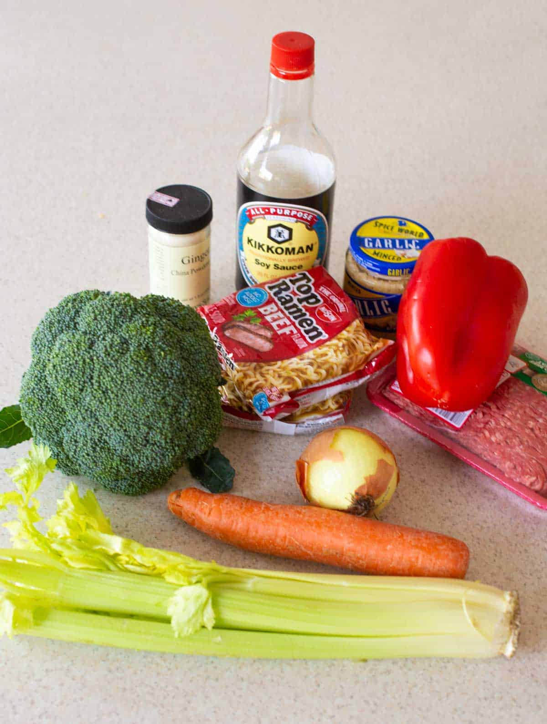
So which is further, the carrot at pixel 320,536 or the surface at 69,170?
the surface at 69,170
Guess how far the minced garlic jar at pixel 383,267 is from the lens.
82.2 cm
The carrot at pixel 320,536 and the soy sauce bottle at pixel 286,175: distance?
26.6 cm
Of the two, the broccoli floret at pixel 122,388 and the soy sauce bottle at pixel 286,175, which one is farther back?
the soy sauce bottle
Estimate depth: the red bell pepper at pixel 456,324.
77.9 cm
